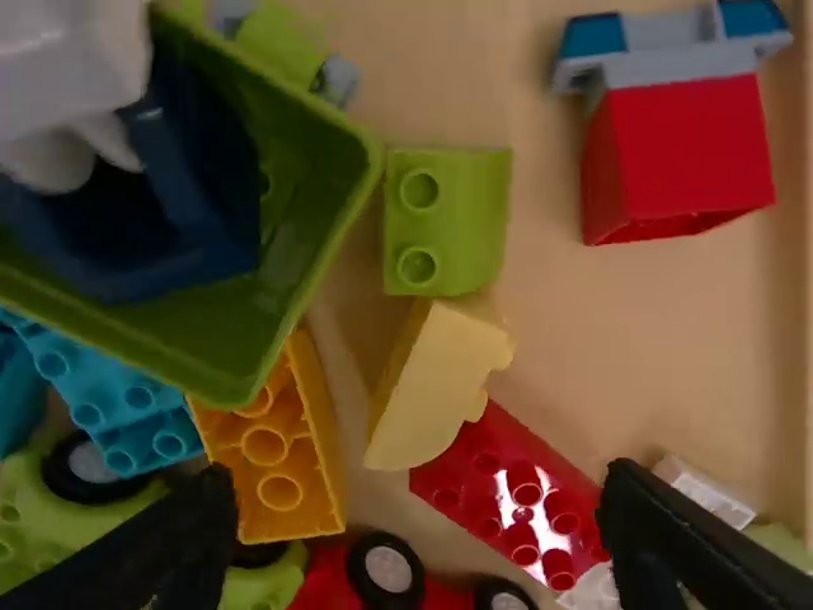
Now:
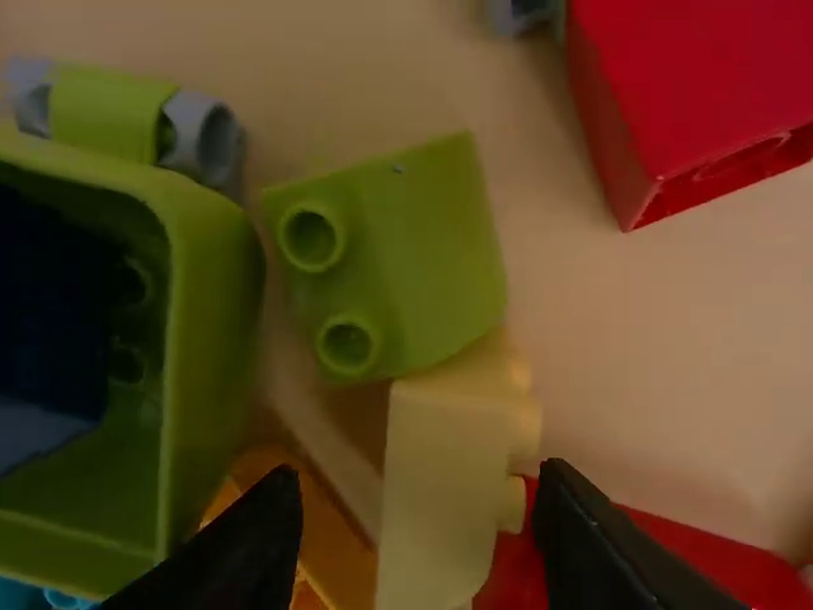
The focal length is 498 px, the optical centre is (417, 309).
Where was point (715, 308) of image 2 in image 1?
[624, 310]
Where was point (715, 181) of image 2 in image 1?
[649, 229]
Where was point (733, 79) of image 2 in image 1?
[681, 176]
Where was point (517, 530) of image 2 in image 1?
[475, 420]
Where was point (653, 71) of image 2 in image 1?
[643, 157]
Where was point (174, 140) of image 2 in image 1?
[321, 88]
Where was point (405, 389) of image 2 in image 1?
[442, 306]
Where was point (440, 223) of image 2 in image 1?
[487, 205]
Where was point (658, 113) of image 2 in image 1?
[639, 181]
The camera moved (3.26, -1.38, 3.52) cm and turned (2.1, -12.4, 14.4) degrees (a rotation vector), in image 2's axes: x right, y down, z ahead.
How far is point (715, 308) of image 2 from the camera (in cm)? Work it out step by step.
Match in image 1: (624, 310)
Lens distortion: small
With the camera's turn undone = (624, 310) rotated by (-2.1, 12.4, -14.4) degrees = (759, 257)
Disparity in y = 257 - 308 = -51 px
Pixels from centre = 257 - 309 = -52 px
Depth = (focal length × move down - pixels from centre × move ahead) / disparity = (498 × (-1.38) - (-52) × 3.52) / (-51) = (-687.24 - (-183.04)) / (-51) = -504.2 / (-51) = 9.9 cm
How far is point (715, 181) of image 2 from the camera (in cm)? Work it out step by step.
Match in image 1: (649, 229)
Lens distortion: small
With the camera's turn undone = (649, 229) rotated by (-2.1, 12.4, -14.4) degrees = (763, 162)
Disparity in x = 763 - 715 = 48 px
Pixels from centre = 763 - 417 = 346 px
Depth = (focal length × move right - pixels from centre × move ahead) / disparity = (498 × 3.26 - 346 × 3.52) / 48 = (1623.48 - 1217.92) / 48 = 405.56 / 48 = 8.4 cm
